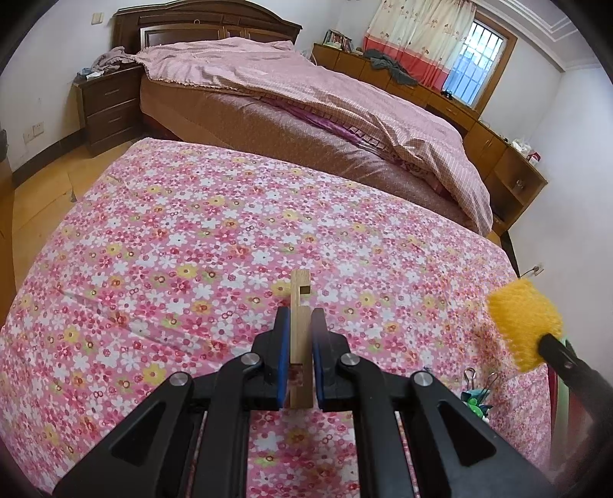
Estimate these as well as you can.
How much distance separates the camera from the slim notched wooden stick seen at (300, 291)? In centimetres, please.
Around 13.8 cm.
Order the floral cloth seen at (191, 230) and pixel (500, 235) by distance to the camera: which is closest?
The floral cloth seen at (191, 230).
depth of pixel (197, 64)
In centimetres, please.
Around 84.6 cm.
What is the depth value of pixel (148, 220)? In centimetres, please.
Around 14.8 cm.
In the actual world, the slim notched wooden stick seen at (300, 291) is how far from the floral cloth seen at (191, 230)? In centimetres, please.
Around 8.8 cm.
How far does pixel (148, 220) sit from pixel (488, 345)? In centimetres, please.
Around 31.0 cm.
